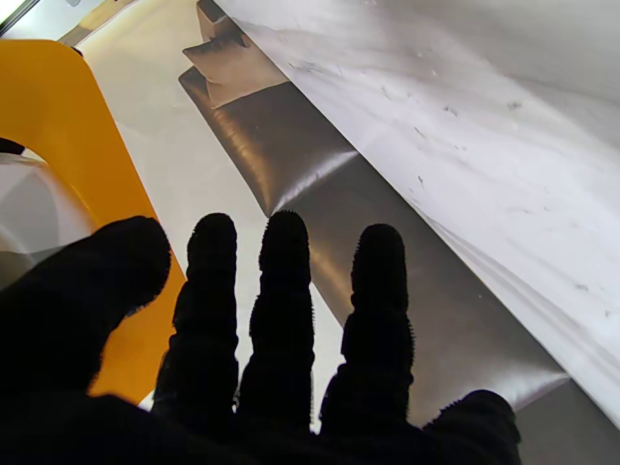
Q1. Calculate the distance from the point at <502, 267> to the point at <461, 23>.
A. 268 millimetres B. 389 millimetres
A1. A

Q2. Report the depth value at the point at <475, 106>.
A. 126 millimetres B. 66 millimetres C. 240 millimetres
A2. C

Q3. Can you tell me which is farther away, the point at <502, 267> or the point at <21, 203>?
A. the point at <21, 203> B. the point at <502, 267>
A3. B

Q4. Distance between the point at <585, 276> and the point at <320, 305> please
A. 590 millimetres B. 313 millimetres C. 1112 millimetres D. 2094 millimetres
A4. B

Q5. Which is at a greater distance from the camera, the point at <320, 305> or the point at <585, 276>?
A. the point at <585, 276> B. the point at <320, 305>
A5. B

